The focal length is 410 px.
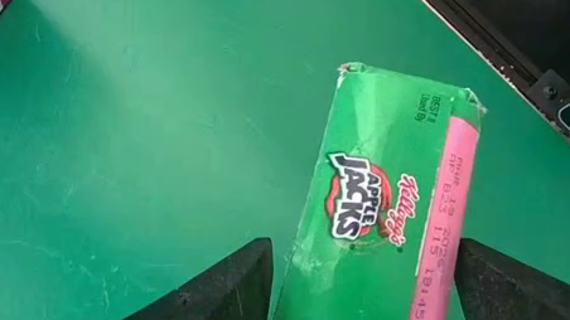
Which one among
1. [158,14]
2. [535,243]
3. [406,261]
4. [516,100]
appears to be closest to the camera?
[406,261]

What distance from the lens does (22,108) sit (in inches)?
9.34

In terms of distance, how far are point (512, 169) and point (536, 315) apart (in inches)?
6.93

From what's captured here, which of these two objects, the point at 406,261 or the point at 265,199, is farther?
the point at 265,199

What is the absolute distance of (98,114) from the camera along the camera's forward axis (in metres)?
0.236

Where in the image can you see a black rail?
(489, 47)

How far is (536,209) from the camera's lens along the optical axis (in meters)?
0.211

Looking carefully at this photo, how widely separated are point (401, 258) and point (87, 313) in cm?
18.0

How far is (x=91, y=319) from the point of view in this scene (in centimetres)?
20.7

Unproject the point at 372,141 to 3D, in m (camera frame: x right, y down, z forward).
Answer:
(0.021, -0.004, 0.097)

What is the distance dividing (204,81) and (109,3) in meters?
0.076

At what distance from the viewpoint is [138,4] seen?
0.828 feet

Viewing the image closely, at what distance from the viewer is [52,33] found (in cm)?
24.8

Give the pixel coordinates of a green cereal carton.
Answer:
[381,211]

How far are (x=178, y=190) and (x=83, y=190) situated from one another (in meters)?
0.049

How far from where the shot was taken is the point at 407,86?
10.0 cm

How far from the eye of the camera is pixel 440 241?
9.1 centimetres

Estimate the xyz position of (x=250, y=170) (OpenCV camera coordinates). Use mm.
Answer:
(-18, 6, 223)
